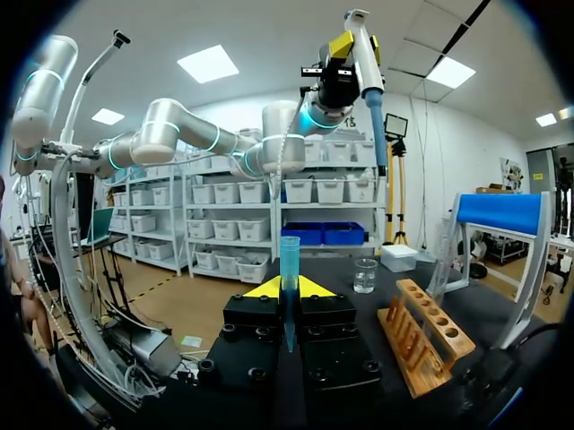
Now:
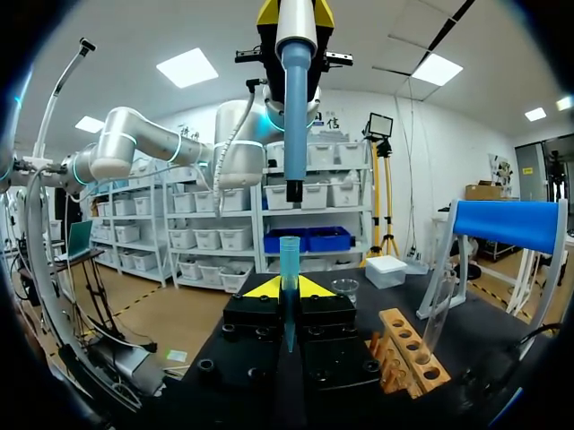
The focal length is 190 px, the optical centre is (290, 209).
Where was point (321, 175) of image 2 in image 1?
[338, 171]
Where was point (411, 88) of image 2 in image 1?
[425, 89]
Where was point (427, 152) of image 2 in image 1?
[440, 153]
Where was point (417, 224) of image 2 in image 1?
[428, 223]
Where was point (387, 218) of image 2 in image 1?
[400, 215]
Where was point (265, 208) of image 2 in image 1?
[284, 201]
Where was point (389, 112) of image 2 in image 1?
[404, 113]
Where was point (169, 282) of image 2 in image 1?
[185, 271]
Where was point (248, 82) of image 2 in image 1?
[301, 89]
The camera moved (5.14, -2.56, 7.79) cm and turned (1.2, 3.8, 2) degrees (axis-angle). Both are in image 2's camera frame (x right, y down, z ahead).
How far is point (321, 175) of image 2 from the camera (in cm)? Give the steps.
Match in image 1: (338, 171)
Lens distortion: small
With the camera's turn undone = (338, 171) rotated by (-1.2, -3.8, -2) degrees = (323, 174)
Shift in x = 323 - 321 = 2 px, too small to triangulate
Depth ≈ 223.6 cm
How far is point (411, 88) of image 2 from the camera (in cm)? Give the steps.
Match in image 1: (425, 89)
Lens distortion: too large to triangulate
Depth ≈ 194.7 cm
